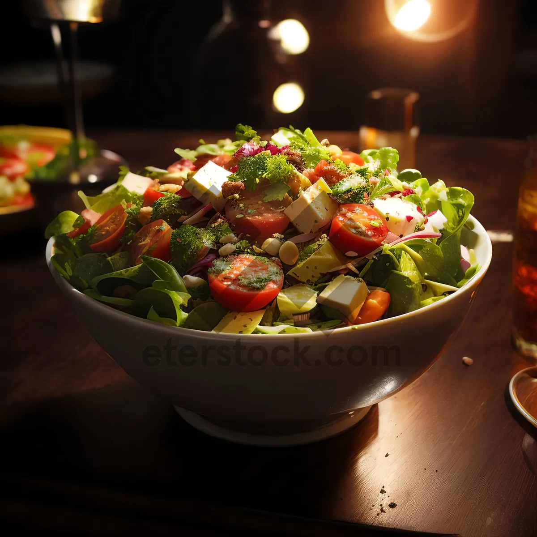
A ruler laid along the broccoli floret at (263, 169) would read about 1.4 inches.
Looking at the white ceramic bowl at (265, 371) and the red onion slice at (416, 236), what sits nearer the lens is the white ceramic bowl.
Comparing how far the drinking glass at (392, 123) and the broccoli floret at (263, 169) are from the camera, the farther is the drinking glass.
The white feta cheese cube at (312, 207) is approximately 0.8 inches in width.
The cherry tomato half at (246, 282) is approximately 1.5 inches in width.
